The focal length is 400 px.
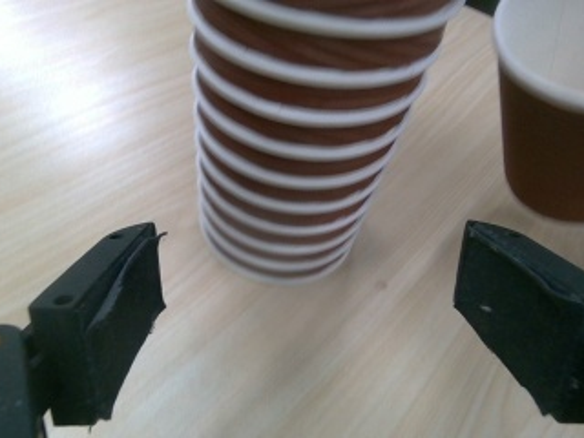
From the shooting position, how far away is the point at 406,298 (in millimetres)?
210

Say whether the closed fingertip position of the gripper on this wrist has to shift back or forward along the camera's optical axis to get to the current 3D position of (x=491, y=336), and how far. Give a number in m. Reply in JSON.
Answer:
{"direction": "back", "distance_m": 0.025}

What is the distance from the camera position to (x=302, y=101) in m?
0.118

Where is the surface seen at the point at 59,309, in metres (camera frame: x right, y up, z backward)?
(-0.038, -0.015, -0.062)

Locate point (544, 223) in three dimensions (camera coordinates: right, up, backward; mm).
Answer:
(159, -3, -258)

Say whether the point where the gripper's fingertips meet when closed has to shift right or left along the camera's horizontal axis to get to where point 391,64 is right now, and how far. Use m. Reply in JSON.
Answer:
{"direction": "right", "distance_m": 0.025}

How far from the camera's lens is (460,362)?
0.633 ft

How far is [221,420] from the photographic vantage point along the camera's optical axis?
161mm

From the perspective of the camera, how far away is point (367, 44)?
10.6 centimetres

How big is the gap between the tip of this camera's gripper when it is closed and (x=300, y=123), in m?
0.038

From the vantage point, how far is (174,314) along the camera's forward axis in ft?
0.609

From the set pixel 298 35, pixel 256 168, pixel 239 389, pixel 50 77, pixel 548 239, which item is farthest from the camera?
pixel 50 77

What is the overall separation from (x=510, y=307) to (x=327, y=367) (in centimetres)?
11.4

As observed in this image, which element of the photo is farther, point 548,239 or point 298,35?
point 548,239

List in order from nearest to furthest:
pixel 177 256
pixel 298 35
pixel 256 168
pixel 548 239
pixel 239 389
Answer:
pixel 298 35
pixel 256 168
pixel 239 389
pixel 177 256
pixel 548 239

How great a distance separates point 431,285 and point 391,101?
12.5 centimetres

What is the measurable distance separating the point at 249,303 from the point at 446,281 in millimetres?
108

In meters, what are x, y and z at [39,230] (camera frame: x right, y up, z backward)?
(-0.134, -0.006, -0.202)

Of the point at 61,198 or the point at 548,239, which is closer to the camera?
the point at 61,198

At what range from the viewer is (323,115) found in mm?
121

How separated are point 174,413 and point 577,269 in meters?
0.149

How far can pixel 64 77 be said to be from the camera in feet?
0.932

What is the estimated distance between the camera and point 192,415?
0.160 m

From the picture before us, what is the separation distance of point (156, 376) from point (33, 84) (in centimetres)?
23.5

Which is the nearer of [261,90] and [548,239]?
[261,90]

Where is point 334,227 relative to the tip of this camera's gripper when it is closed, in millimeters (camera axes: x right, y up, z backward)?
(15, 4, -57)
